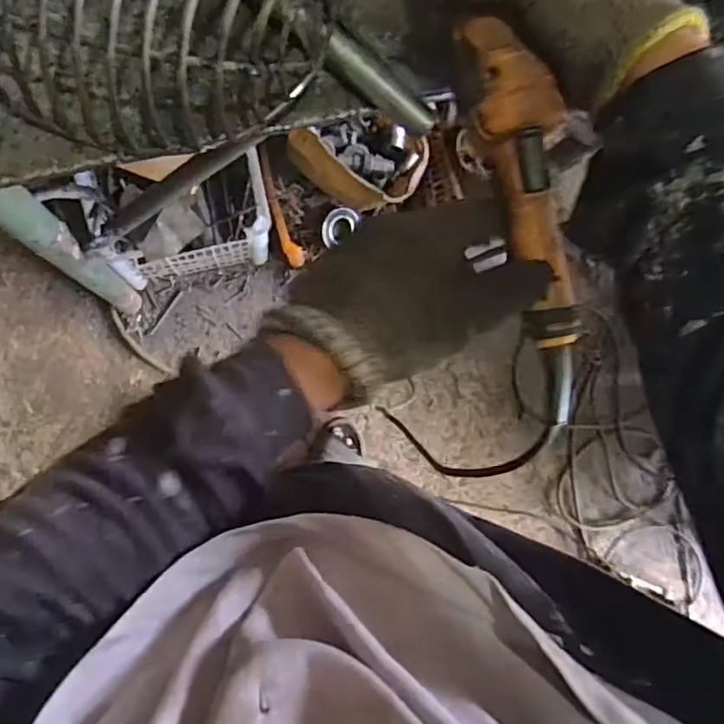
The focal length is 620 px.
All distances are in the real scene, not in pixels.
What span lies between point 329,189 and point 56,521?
991 mm

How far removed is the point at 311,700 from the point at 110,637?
0.282 feet

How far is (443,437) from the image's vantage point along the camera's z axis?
53.85 inches

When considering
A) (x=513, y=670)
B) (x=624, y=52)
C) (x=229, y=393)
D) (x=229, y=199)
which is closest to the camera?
(x=513, y=670)

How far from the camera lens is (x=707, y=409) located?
11.83 inches

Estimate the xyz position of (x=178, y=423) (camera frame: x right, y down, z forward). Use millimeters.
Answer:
(-87, 28, 279)

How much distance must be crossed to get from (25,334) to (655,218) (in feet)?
4.03

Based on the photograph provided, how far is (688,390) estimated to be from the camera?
0.31 meters

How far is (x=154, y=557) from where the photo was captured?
276mm

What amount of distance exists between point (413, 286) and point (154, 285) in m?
1.04

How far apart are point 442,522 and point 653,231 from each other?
18.4 cm

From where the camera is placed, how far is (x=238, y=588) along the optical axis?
27.9 cm

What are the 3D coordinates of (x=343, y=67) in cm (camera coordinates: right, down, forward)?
(-1.5, -20.2, 41.9)

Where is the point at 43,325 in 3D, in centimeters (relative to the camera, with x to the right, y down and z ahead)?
(-67.0, -7.7, 121.8)

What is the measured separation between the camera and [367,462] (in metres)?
1.33

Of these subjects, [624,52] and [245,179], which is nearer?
[624,52]

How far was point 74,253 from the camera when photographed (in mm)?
774

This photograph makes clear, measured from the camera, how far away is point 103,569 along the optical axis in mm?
258

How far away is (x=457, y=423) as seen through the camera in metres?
1.37

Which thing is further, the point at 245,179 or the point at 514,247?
the point at 245,179

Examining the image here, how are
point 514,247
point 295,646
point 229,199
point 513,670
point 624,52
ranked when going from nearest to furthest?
point 295,646
point 513,670
point 624,52
point 514,247
point 229,199

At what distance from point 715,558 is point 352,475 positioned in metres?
0.18

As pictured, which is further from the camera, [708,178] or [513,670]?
[708,178]
